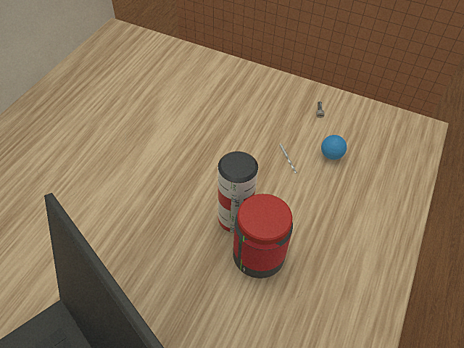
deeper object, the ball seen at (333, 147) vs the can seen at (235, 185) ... the ball
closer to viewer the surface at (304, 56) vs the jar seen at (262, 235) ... the jar seen at (262, 235)
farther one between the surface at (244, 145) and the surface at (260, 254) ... the surface at (244, 145)
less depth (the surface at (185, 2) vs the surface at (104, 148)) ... the surface at (104, 148)
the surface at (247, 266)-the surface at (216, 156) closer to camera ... the surface at (247, 266)
